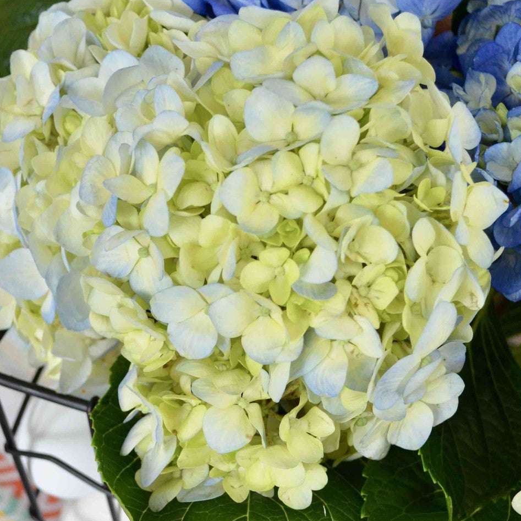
Operator: Let me check the distance from the spot at column 161, row 142 to the pale green hydrangea bloom near column 239, row 234.
Robot: About 35 millimeters.
Operator: Estimate depth: the pale green hydrangea bloom near column 239, row 234.
Robot: About 386 millimeters.
Operator: What depth would a depth sensor at the camera report for the spot at column 134, row 27?
Robot: About 421 millimeters.
Operator: The spot at column 134, row 27 from the spot at column 214, row 47, distance?
Robot: About 31 millimeters.
Operator: what depth is the spot at column 214, row 47 at
Robot: About 405 millimeters.
Operator: Tell me the distance from the viewpoint to the spot at column 440, row 195.
Robot: About 394 millimeters.
Operator: Estimate the camera's range to the spot at column 161, row 142.
Robot: About 393 millimeters.
